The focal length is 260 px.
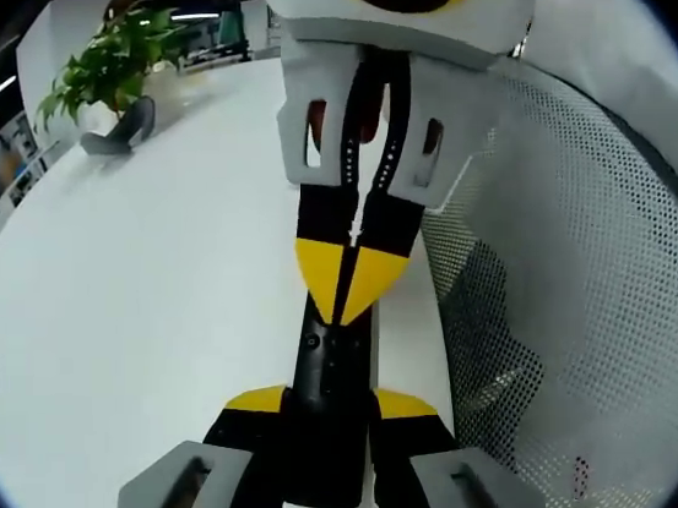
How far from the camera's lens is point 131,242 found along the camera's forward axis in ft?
0.621

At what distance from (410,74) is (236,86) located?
72.9 centimetres

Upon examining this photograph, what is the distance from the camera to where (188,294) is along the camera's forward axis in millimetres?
158

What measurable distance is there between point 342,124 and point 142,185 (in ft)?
1.000

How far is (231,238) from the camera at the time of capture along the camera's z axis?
192mm

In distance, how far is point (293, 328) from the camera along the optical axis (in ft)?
0.479

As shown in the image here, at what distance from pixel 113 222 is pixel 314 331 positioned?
0.269 meters

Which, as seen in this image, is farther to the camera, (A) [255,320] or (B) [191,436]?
(A) [255,320]

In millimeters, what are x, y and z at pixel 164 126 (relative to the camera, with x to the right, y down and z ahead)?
(-361, -270, 403)

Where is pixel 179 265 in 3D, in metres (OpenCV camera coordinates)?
(-0.124, 0.008, 0.174)

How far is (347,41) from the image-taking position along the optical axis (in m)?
0.069

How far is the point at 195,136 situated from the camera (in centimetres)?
33.9

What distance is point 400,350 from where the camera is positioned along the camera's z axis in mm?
138

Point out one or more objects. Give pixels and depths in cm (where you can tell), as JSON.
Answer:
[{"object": "potted plant", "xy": [110, 67]}, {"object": "slim black remote control", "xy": [327, 367], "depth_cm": 11.3}, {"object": "white table", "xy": [148, 312], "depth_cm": 14.6}]

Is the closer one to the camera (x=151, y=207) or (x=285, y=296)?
(x=285, y=296)

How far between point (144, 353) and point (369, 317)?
150 millimetres

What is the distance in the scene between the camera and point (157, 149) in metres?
0.325

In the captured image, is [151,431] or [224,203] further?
[224,203]
